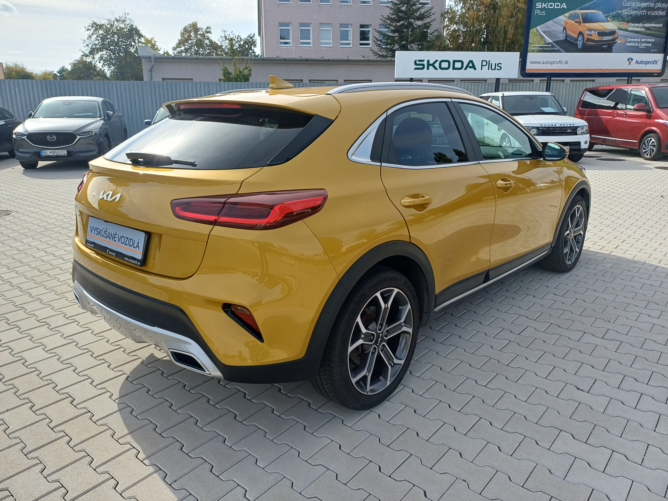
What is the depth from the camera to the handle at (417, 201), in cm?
214.5
